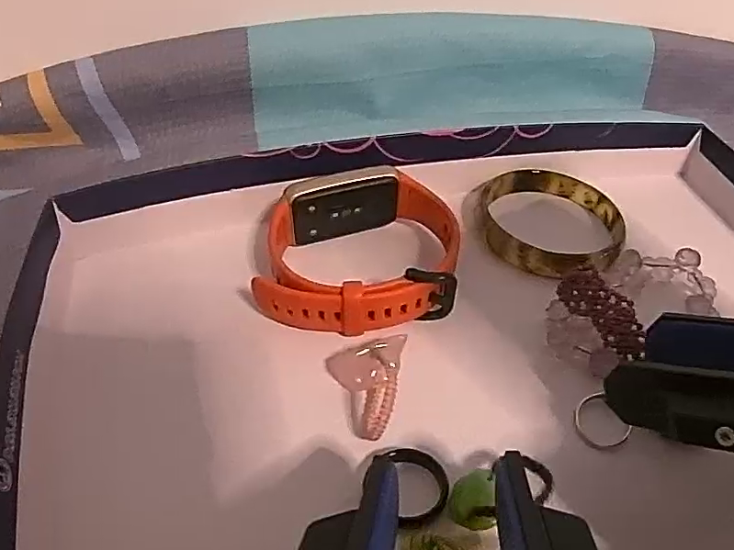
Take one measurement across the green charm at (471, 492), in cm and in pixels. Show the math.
Actual size ≈ 1.5 cm
Edges: (471, 471), (471, 530)
Size in pixels = 530 - 471 = 59 px
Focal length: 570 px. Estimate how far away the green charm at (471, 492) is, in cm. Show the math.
Distance = focal length * actual size / size in pixels = 570 * 1.5 / 59 = 14.5 cm
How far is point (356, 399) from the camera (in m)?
0.16
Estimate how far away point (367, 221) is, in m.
0.21
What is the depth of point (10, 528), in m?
0.10
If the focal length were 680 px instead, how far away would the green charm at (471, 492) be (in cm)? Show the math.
Distance = focal length * actual size / size in pixels = 680 * 1.5 / 59 = 17.3 cm
